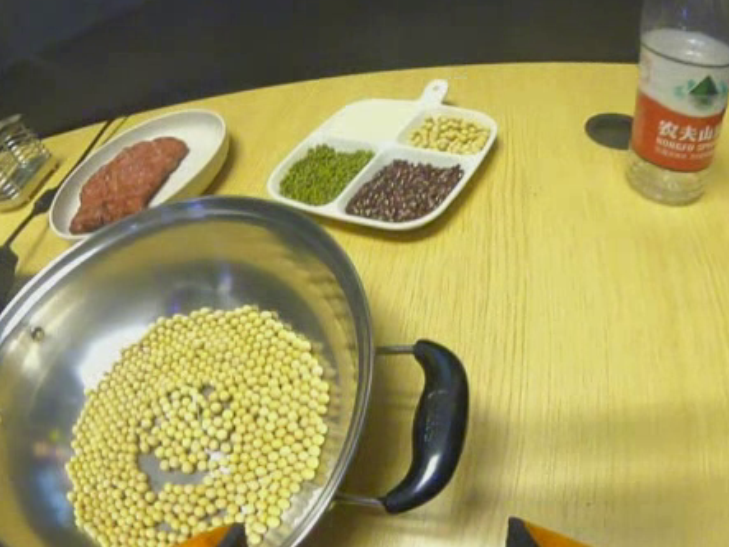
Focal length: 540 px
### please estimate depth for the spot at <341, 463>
~18.7 cm

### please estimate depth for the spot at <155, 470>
~28.4 cm

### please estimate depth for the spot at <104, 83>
~65.0 cm

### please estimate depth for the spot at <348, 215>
~37.8 cm

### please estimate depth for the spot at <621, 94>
~44.8 cm

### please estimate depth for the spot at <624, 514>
~20.1 cm

